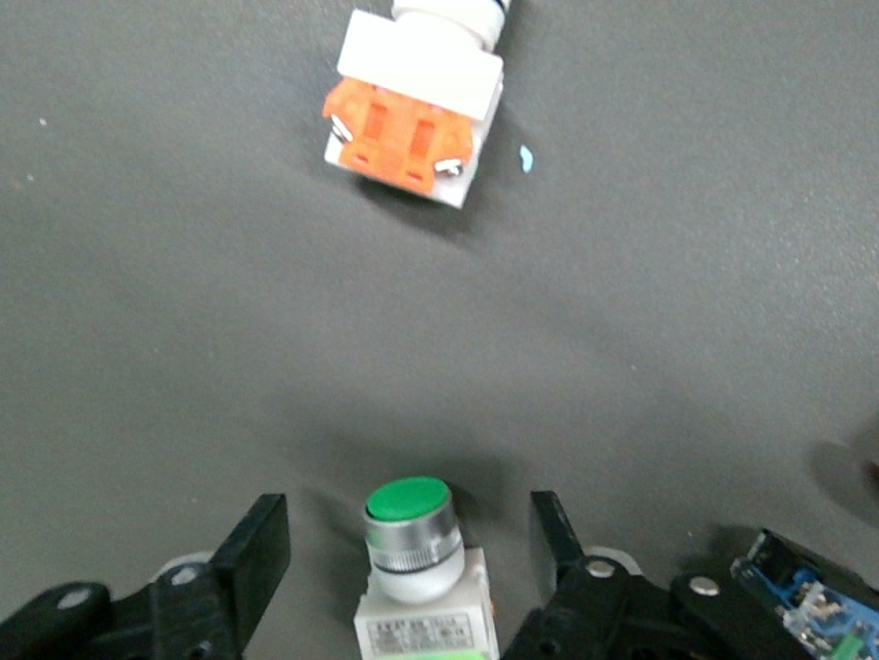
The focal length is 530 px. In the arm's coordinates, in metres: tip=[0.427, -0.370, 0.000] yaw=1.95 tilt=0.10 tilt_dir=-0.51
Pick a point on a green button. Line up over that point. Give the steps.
Green button: at (416, 564)
Spot straight below the gripper: (410, 537)
Error right in the picture ≈ 0.004 m
Error up in the picture ≈ 0.000 m
Picture right, in the arm's axes = (cos(yaw), sin(yaw)) = (cos(1.95), sin(1.95)) = (-0.370, 0.929)
Picture up, in the arm's axes = (-sin(yaw), cos(yaw)) = (-0.929, -0.370)
Move = error right × picture right + error up × picture up = 0.004 × (-0.370, 0.929) + 0.000 × (-0.929, -0.370) = (-0.001, 0.004) m
Goal = tip + move = (0.427, -0.370) + (-0.001, 0.004) = (0.426, -0.366) m
Distance to move = √((-0.001)² + 0.004²) = 0.004 m
Already lined up (within 0.02 m)? 0.004 < 0.02, so yes
